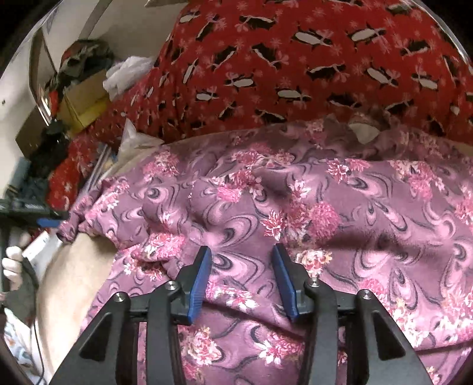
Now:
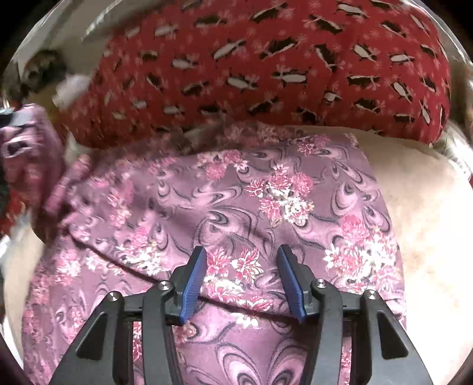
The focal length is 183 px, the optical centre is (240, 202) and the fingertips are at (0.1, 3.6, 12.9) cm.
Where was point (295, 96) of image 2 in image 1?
[428, 103]
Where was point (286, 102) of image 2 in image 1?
[419, 107]
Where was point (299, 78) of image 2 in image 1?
[433, 85]
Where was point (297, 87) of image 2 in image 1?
[430, 94]
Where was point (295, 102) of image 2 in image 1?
[426, 109]
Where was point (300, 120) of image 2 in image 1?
[427, 128]
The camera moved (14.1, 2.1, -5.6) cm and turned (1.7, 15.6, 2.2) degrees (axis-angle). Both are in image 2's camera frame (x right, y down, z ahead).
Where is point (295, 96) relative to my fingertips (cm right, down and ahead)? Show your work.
In image 1: (428, 103)
Lens distortion: too large to triangulate
Depth by eye ≈ 25.2 cm
Right of the camera ≈ 9.1 cm
Down from the camera ≈ -17.3 cm
From the fingertips = (right, down, depth) - fingertips = (9.1, -17.3, 25.2) - (0.1, 3.6, 12.9) = (9.0, -20.9, 12.3) cm
Between the fingers? no
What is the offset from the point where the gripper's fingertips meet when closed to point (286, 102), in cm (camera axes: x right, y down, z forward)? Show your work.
In image 1: (419, 107)
Lens distortion: too large to triangulate
Depth by eye ≈ 26.4 cm
Right of the camera ≈ 7.7 cm
Down from the camera ≈ -16.6 cm
From the fingertips = (right, down, depth) - fingertips = (7.7, -16.6, 26.4) - (0.1, 3.6, 12.9) = (7.6, -20.2, 13.5) cm
Between the fingers? no
